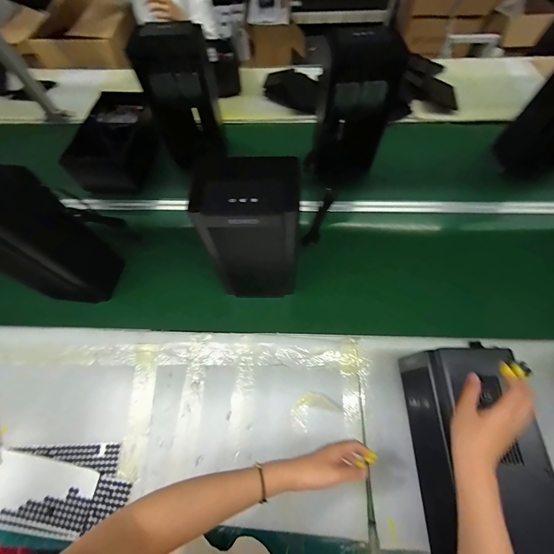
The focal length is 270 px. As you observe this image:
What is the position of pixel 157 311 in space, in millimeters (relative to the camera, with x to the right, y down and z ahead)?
(-401, 116, 904)

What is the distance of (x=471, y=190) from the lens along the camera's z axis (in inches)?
34.48

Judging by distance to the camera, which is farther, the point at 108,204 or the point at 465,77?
the point at 465,77

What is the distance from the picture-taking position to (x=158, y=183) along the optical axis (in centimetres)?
105.0

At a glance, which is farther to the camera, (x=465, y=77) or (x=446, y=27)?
(x=446, y=27)

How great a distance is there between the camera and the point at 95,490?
554 millimetres

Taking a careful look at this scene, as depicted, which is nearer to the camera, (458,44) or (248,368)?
(248,368)

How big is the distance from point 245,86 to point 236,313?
977 mm

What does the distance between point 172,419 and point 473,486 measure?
0.565m

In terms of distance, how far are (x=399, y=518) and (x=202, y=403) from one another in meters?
0.458

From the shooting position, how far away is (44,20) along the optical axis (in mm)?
1248

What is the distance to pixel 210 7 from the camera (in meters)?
1.201

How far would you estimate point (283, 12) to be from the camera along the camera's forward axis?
2132 millimetres

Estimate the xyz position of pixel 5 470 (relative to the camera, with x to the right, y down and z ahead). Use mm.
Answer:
(-584, 415, 578)

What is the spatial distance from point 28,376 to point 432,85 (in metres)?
1.737

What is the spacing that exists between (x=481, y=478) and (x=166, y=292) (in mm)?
859

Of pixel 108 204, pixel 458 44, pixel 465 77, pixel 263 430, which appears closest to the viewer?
pixel 263 430

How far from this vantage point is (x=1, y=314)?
964 mm

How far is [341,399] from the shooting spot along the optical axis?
2.015 feet

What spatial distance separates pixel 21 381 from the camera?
66.6 cm

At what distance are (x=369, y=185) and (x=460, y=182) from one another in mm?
292

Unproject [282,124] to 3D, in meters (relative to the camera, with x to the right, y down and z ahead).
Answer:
(0.022, -0.570, 1.006)

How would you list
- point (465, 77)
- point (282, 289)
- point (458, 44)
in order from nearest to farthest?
1. point (282, 289)
2. point (465, 77)
3. point (458, 44)
